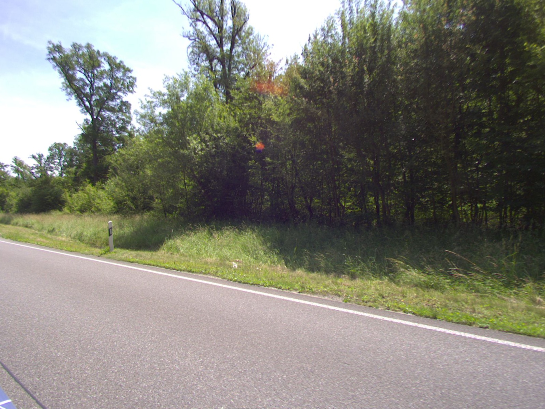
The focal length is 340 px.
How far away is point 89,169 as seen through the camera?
57604mm

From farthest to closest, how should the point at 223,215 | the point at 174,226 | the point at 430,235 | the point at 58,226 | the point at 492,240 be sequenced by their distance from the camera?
the point at 58,226
the point at 223,215
the point at 174,226
the point at 430,235
the point at 492,240

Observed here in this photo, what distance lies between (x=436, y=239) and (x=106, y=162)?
61081mm

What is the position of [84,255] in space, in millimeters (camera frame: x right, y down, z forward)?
(-6108, 1610, 10607)

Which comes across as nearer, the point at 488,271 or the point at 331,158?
the point at 488,271

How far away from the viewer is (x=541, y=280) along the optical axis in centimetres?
643

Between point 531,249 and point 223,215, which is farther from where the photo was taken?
point 223,215

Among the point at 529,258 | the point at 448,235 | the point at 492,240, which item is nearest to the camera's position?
the point at 529,258

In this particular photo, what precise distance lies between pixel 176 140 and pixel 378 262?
11.7m

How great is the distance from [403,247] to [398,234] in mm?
1056

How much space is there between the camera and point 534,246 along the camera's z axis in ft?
26.6

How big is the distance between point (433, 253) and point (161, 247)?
9.71m

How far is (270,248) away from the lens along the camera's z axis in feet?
36.7

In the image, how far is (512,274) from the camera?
21.6 feet

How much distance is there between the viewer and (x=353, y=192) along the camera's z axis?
13.7 m

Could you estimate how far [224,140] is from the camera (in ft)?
54.3

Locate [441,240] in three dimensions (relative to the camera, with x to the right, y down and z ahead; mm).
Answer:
(4588, 956, 9683)

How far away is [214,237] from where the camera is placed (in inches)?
483

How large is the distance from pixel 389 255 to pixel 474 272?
220 cm

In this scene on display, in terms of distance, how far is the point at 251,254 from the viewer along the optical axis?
417 inches

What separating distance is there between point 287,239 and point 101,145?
49921 mm

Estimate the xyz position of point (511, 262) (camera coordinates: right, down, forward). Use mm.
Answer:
(4739, 1125, 7161)
